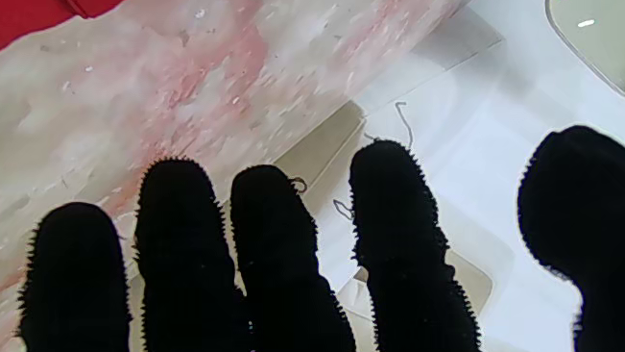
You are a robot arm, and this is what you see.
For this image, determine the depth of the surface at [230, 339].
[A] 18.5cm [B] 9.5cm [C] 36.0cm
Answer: [B]
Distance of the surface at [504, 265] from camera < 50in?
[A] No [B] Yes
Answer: [B]
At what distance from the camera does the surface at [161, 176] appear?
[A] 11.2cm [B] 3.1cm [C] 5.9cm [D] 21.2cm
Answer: [A]
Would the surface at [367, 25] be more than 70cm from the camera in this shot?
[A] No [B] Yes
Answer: [A]
